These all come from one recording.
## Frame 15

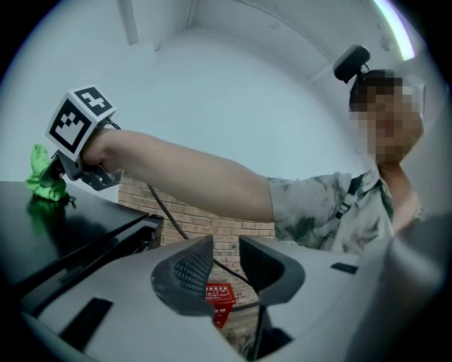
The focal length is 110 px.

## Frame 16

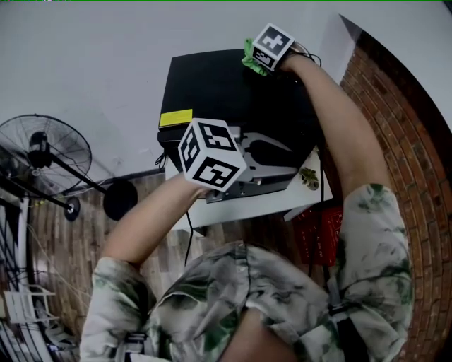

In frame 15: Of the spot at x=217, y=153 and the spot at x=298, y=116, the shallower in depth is the spot at x=217, y=153.
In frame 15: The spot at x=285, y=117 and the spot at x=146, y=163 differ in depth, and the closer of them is the spot at x=146, y=163.
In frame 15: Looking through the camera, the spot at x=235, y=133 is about sixty-two centimetres away.
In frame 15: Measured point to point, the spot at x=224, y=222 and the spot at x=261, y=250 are seventy-one centimetres apart.
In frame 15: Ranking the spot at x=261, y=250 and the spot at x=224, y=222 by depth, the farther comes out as the spot at x=224, y=222.
